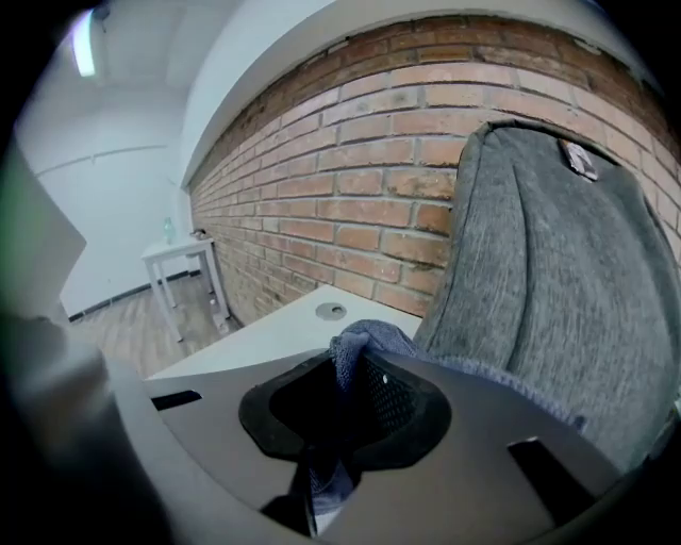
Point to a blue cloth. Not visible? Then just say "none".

(360, 342)

